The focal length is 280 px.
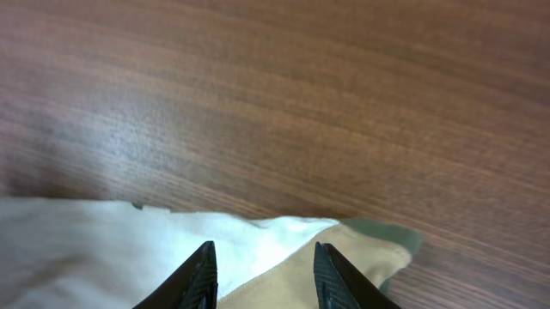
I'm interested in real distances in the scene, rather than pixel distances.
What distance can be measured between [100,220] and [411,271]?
0.194 metres

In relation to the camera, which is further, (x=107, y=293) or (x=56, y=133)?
(x=56, y=133)

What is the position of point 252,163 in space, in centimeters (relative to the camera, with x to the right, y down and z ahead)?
(-1.3, 0.7, 18.4)

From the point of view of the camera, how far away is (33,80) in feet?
0.707

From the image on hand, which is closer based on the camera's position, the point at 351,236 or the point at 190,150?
the point at 351,236

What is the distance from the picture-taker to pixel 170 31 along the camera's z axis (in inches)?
8.72

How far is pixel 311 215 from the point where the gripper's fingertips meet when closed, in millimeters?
81

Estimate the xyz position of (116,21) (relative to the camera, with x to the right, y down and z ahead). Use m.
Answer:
(-0.129, -0.110, 0.228)

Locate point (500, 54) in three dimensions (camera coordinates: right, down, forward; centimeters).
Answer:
(16.4, -7.1, 19.8)

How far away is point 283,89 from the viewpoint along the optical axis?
199mm

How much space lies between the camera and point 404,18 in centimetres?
21.1

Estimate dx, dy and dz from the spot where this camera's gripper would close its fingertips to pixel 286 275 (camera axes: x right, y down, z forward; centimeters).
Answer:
(0.8, 3.7, 6.8)

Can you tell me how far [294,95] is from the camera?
197 millimetres

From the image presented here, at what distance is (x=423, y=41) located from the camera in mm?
205

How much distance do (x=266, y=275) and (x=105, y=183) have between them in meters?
0.123

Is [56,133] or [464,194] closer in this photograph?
[464,194]

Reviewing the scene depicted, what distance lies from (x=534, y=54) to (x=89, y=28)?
339 mm

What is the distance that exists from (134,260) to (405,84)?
0.213 metres

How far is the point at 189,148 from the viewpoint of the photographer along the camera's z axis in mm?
190

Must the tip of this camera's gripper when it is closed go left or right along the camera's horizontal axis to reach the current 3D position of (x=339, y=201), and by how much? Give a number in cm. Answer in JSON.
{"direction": "right", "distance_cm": 4.2}

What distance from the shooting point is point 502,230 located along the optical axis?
0.163m

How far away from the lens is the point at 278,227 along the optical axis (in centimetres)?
17.1

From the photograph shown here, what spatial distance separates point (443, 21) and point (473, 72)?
0.047 meters

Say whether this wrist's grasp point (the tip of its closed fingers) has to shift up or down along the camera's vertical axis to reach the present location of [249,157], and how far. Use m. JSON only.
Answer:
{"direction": "up", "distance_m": 0.032}

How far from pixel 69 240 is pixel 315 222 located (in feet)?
0.515
